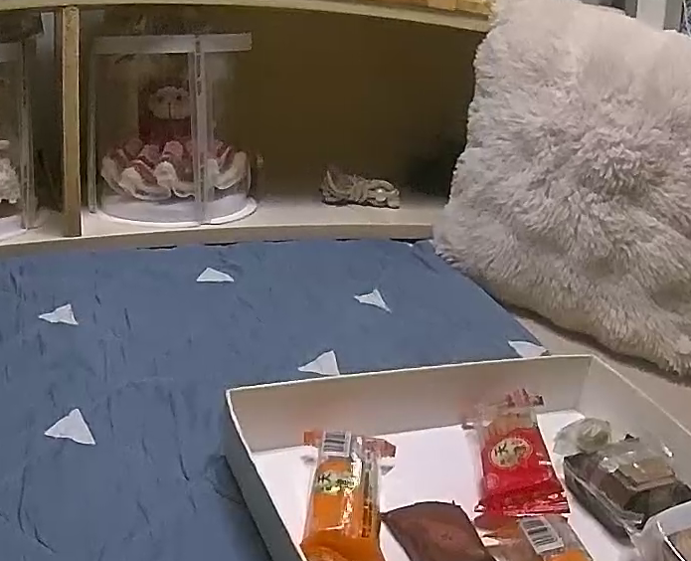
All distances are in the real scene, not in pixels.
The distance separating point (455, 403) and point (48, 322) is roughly 34.5 cm.
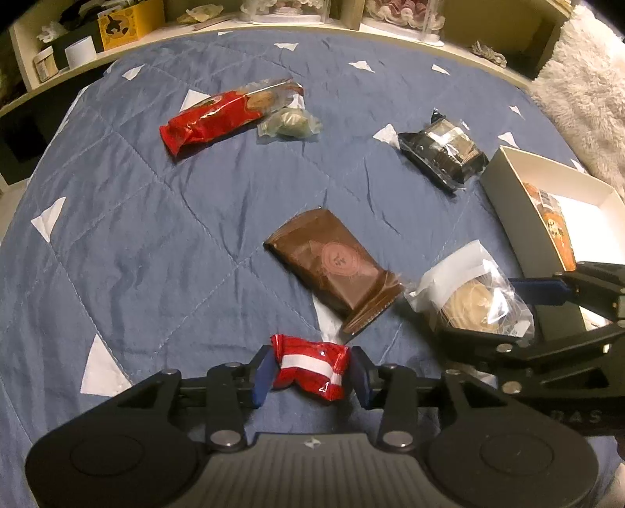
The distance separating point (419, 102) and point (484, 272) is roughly 25.8 cm.
